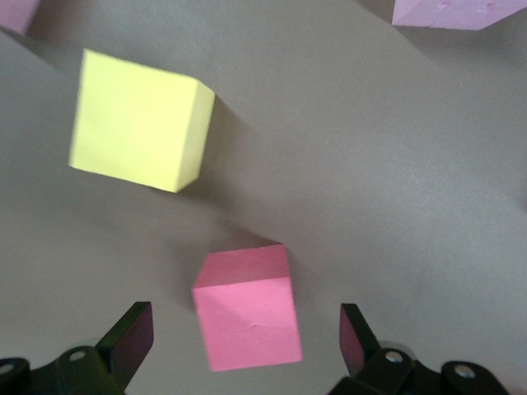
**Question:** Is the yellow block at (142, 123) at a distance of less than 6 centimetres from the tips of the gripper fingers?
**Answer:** No.

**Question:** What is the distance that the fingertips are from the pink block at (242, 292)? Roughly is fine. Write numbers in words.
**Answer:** Three centimetres.

